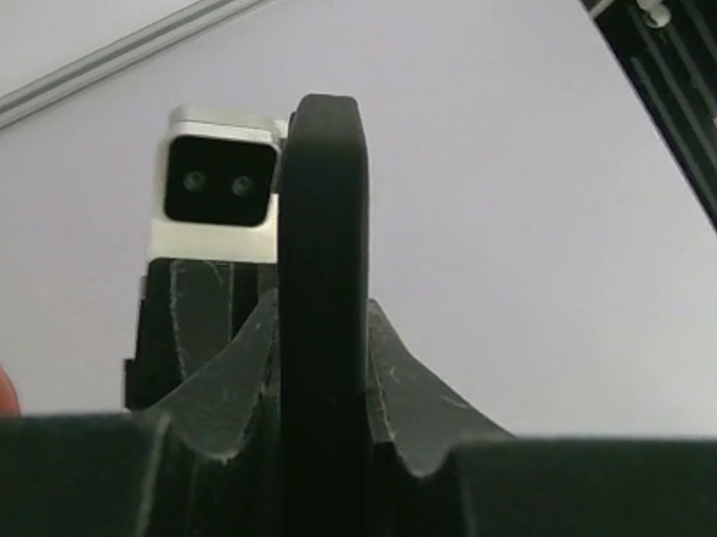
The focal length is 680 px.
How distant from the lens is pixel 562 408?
858mm

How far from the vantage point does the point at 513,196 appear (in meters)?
0.864

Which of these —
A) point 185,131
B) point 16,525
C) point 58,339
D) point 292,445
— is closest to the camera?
point 16,525

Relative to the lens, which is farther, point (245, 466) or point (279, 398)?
point (279, 398)

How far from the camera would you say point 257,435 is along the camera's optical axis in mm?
78

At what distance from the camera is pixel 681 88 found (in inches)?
97.66

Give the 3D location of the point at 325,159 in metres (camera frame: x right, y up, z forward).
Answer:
(-0.005, 0.015, 0.094)

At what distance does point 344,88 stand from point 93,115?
0.325 metres

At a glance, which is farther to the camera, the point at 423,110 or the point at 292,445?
the point at 423,110

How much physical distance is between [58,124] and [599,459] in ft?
3.033

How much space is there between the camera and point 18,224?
840 millimetres

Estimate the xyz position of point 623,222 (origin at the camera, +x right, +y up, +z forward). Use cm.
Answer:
(33.5, 5.9, 86.6)

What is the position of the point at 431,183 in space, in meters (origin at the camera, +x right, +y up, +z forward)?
(0.093, 0.108, 0.863)

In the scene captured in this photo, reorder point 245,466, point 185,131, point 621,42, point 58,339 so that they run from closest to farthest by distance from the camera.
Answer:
point 245,466 → point 185,131 → point 58,339 → point 621,42

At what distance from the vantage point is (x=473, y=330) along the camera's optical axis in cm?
85.8

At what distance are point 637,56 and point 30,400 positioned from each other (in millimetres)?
2508

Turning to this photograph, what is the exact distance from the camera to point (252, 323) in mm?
123

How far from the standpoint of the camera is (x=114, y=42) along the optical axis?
0.839 m

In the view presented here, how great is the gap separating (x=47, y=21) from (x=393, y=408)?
0.788 m

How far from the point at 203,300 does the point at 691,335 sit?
78.8cm

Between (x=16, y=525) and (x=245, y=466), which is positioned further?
(x=245, y=466)

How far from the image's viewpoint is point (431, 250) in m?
0.860

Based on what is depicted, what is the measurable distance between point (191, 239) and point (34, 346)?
2.215 feet
